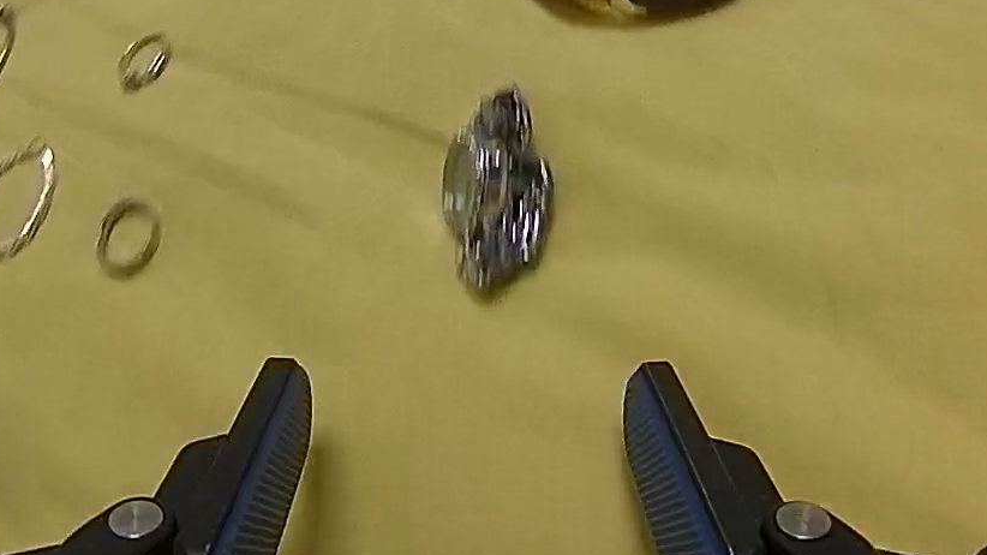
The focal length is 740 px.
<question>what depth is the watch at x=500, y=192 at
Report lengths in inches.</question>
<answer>Looks like 6.2 in.</answer>
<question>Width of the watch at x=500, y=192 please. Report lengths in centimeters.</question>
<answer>Just about 2.5 cm.</answer>
